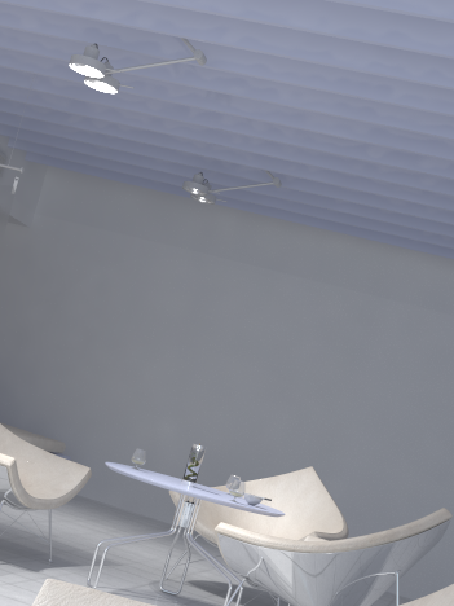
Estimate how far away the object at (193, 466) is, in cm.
510.4
